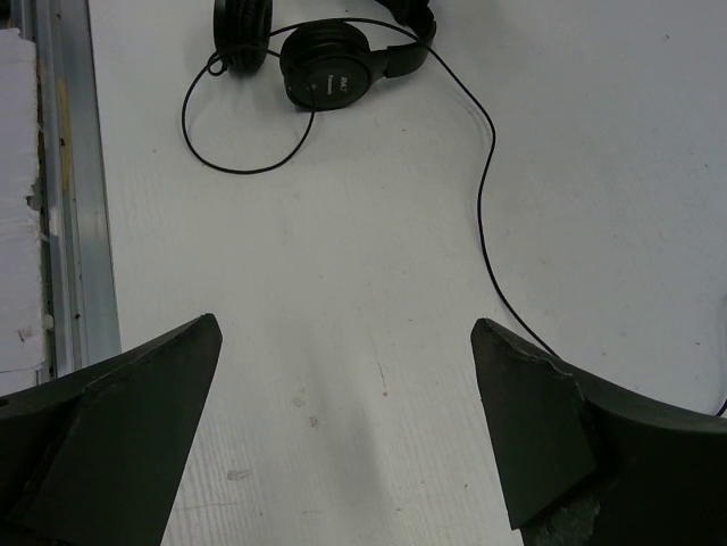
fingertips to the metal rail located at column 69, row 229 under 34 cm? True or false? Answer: true
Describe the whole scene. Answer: A pair of black headphones lies on a pale, slightly marked surface, with its thin black cable looping and trailing across it. A silvery metal strip runs along the left side, next to a rough-edged white material. Two dark gripper fingers reach in from the lower corners.
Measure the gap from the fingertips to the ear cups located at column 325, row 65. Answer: 23.6 cm
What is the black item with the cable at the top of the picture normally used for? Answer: It is used for listening to audio.
